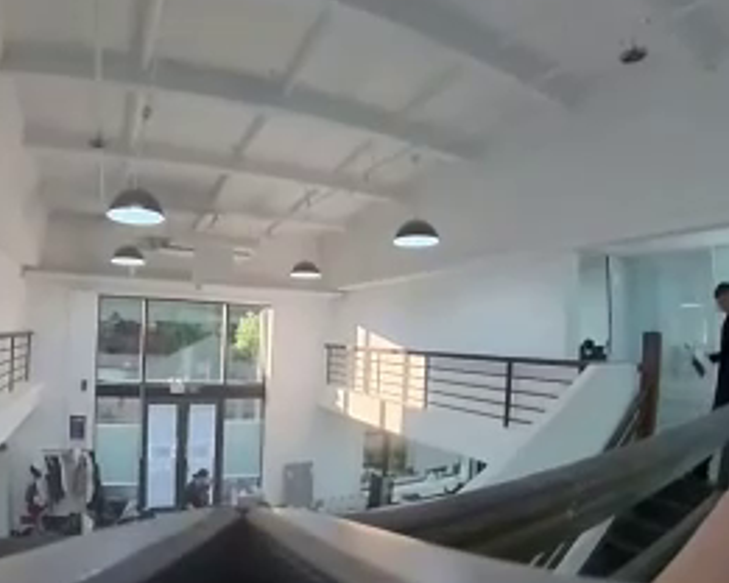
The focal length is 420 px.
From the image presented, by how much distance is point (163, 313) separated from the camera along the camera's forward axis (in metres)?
6.744

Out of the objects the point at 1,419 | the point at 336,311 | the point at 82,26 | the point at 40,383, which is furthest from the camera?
the point at 336,311

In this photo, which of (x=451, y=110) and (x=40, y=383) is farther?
(x=40, y=383)

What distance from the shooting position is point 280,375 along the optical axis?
302.52 inches

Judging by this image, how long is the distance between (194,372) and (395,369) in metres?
3.518

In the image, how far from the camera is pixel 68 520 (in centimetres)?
531.7

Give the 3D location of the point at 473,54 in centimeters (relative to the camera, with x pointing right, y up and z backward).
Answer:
(96.1, 192.9, -334.5)

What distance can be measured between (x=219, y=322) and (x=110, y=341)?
1.984m

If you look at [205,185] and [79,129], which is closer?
[79,129]

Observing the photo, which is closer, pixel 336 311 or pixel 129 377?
pixel 129 377

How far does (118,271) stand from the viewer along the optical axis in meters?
6.187

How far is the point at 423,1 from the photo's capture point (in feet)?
9.874

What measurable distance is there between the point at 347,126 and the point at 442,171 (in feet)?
6.013

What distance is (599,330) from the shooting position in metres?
5.765

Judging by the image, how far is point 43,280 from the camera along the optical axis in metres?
5.617

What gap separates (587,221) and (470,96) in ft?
5.685

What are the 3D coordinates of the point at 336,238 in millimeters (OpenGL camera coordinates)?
(-469, 930, -7409)

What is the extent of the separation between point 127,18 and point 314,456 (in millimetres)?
7617

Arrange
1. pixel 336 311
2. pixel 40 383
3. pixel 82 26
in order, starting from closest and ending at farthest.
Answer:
pixel 82 26
pixel 40 383
pixel 336 311

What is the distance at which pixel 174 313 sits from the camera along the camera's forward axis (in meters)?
6.850

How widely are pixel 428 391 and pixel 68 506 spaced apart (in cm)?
616.6

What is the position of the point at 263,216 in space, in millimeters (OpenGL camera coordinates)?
(-1527, 1195, -6404)

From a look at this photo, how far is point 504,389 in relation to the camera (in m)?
5.057
